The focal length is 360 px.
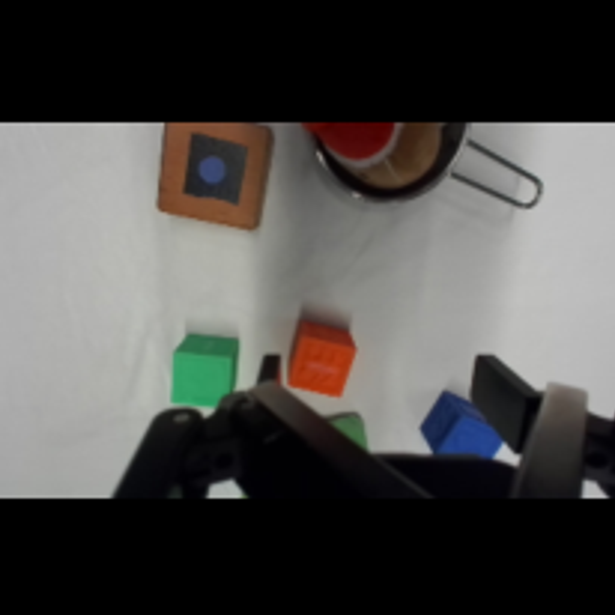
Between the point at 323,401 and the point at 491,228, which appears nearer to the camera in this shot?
the point at 491,228

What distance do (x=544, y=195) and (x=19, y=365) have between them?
580 millimetres

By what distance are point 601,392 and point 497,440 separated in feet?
0.524

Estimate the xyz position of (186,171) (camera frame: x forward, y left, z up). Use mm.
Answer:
(315, 105, 118)

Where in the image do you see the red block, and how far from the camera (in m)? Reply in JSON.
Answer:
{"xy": [323, 356], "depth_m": 0.343}

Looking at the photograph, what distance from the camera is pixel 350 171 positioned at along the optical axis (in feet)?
1.079

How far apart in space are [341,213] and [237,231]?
0.348ft

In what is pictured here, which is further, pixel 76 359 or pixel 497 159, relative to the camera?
pixel 76 359

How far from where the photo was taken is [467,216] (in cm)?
36.8

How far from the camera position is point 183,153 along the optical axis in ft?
1.023

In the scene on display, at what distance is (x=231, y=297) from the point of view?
380mm

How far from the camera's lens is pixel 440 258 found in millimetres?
377

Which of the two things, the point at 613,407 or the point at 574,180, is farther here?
the point at 613,407

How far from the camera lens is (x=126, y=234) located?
361 mm

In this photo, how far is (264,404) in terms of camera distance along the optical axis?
0.328 feet

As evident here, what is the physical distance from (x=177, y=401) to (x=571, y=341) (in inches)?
16.87

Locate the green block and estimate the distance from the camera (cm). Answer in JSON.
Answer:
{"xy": [204, 368], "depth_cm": 34.5}

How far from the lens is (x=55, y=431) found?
41.1 centimetres

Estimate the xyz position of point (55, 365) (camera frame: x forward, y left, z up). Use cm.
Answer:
(39.2, 27.6, -6.4)
